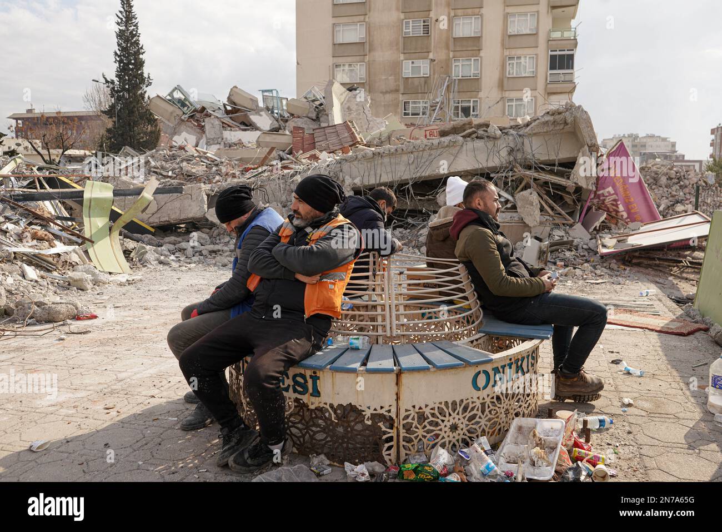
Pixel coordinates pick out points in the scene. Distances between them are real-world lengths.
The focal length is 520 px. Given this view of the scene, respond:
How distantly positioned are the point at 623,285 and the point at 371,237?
7.03 m

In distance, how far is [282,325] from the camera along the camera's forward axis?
2955mm

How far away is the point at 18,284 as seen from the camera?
24.3ft

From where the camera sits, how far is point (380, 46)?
35750 mm

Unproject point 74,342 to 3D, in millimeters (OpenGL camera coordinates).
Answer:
(-3158, -845, -5742)

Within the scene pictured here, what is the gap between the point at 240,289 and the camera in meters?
3.33

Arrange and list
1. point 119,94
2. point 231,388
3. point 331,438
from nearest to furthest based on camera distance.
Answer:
point 331,438
point 231,388
point 119,94

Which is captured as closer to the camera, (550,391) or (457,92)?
(550,391)

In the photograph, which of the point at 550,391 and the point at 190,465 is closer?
the point at 190,465

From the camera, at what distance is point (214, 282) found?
31.9ft

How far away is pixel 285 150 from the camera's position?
2084 cm

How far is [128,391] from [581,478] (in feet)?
11.2

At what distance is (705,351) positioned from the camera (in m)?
5.06

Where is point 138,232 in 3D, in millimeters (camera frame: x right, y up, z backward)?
(-5628, 857, -13172)

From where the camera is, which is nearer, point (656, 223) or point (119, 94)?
point (656, 223)

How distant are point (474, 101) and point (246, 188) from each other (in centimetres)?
3456

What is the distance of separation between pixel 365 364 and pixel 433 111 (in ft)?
109

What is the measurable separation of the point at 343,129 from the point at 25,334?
13.6 m

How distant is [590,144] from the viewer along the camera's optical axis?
11281 mm

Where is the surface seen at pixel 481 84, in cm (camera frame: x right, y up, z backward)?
(813, 1224, -3519)

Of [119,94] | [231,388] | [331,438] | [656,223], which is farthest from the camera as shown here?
[119,94]

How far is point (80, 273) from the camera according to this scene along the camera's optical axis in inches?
339

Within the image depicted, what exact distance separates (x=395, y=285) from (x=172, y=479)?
1729 millimetres
